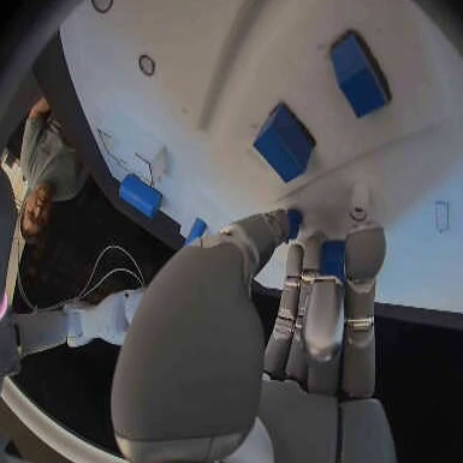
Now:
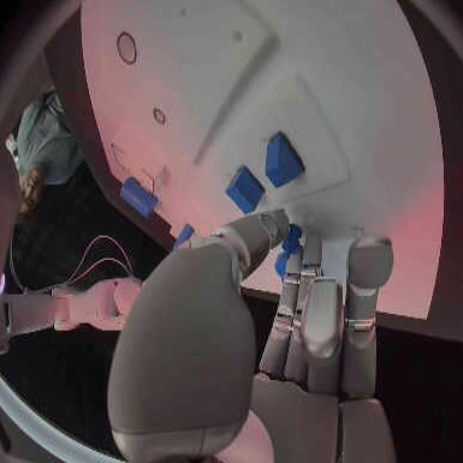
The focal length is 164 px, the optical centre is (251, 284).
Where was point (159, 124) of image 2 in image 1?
[147, 77]
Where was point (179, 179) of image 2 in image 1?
[183, 159]
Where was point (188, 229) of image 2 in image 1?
[199, 224]
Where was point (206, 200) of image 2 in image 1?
[220, 180]
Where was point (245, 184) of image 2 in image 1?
[287, 129]
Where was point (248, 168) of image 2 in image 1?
[288, 106]
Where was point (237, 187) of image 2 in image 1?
[275, 132]
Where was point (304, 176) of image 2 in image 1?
[385, 112]
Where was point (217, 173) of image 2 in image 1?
[234, 132]
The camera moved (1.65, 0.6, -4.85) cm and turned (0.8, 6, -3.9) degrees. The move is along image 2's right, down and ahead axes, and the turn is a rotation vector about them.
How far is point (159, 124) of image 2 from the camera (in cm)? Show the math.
Same point in image 1: (147, 77)
Lens distortion: too large to triangulate
Depth ≈ 9.9 cm
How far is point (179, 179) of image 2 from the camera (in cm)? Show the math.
Same point in image 1: (183, 159)
Lens distortion: too large to triangulate
Depth ≈ 16.4 cm
